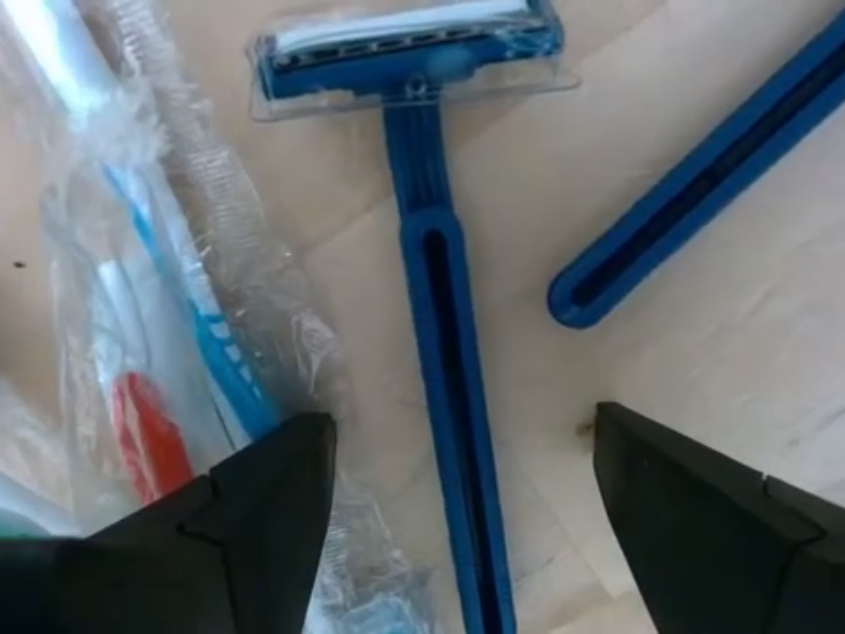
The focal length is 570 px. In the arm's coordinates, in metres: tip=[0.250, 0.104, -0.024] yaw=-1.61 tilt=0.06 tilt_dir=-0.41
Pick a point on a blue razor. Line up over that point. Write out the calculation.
Blue razor: at (433, 300)
Spot straight below the gripper: (464, 421)
Gap right in the image ≈ -0.007 m
Gap up in the image ≈ 0.030 m
Image right, in the arm's axes = (cos(yaw), sin(yaw)) = (cos(-1.61), sin(-1.61)) = (-0.039, -0.999)
Image up, in the arm's axes = (-sin(yaw), cos(yaw)) = (0.999, -0.039)
Move = gap right × image right + gap up × image up = -0.007 × (-0.039, -0.999) + 0.030 × (0.999, -0.039) = (0.030, 0.006) m
Target = tip + move = (0.250, 0.104) + (0.030, 0.006) = (0.280, 0.110) m
Length of the move = √(0.030² + 0.006²) = 0.031 m
Lined up before moving (within 0.02 m)? 0.031 ≥ 0.02, so no
